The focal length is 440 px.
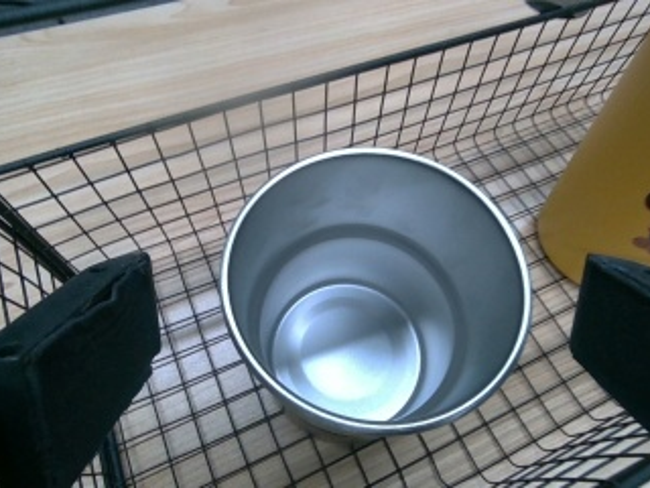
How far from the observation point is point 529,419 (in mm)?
177

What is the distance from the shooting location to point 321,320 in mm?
186

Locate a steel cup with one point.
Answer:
[376,295]

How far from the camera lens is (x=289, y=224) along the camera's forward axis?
0.146 m

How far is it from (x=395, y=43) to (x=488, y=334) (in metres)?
0.221

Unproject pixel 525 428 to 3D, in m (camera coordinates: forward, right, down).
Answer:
(0.176, 0.080, 0.074)

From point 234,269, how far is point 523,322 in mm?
74

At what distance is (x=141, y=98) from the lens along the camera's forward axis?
254 millimetres

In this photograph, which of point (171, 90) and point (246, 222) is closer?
point (246, 222)

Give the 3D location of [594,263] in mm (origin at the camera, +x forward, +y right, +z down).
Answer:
(81, 49, 4)

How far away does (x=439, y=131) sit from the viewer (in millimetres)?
226

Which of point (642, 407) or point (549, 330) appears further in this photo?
point (549, 330)

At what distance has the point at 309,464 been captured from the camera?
16.6 cm

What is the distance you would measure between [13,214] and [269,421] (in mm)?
119

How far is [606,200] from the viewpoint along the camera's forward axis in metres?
0.163

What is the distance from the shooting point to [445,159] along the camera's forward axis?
0.240 meters

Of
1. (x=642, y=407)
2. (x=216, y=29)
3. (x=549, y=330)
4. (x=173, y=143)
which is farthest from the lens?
(x=216, y=29)

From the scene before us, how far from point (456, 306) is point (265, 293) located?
0.217ft

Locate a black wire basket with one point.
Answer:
(143, 173)
